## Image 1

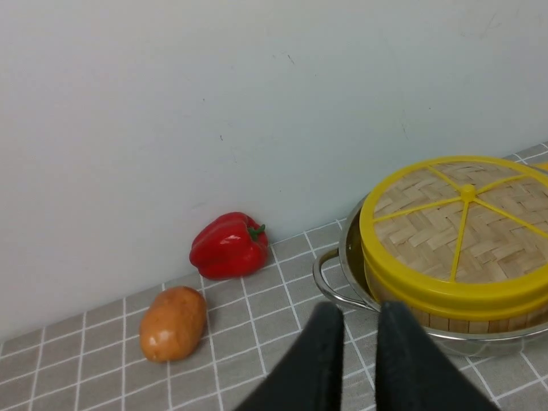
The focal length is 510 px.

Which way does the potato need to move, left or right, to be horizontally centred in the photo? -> Right
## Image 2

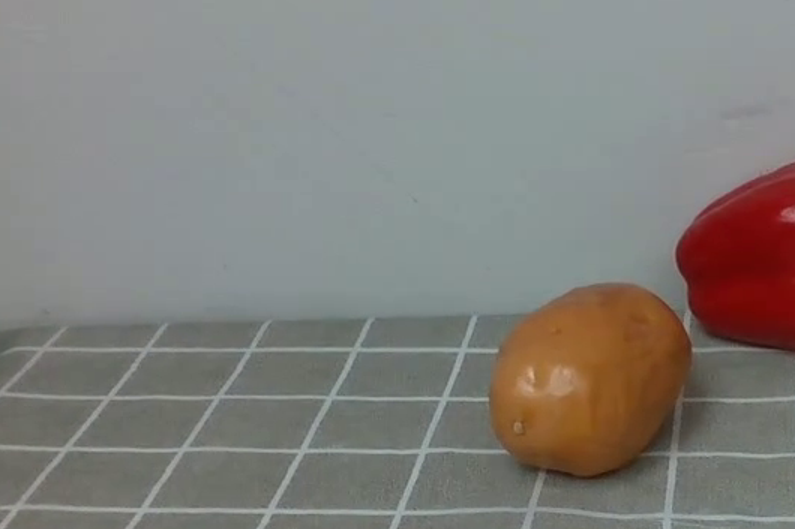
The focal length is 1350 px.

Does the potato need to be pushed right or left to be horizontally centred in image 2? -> Left
